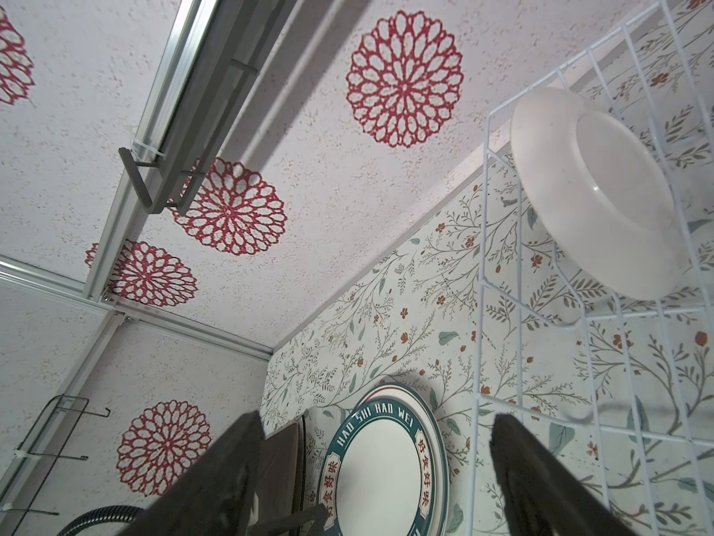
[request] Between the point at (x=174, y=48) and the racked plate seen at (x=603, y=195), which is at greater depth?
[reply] The point at (x=174, y=48).
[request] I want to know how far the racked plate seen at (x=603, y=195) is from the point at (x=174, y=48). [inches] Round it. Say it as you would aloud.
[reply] Eighteen inches.
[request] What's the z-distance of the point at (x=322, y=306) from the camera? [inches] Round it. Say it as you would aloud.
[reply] Twenty-nine inches.
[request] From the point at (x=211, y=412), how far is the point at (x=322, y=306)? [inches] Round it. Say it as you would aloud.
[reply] Fourteen inches.
